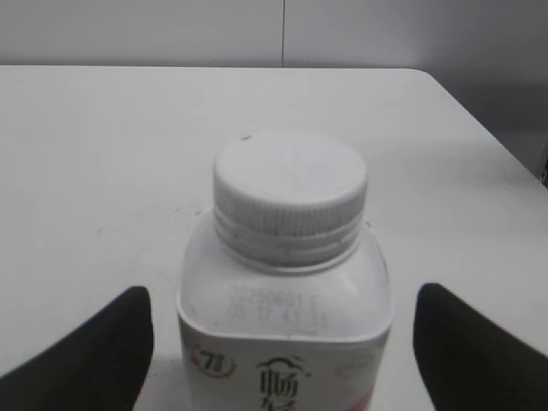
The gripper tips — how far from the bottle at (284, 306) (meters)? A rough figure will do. Roughly 0.02 m
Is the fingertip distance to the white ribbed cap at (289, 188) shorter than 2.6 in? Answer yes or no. Yes
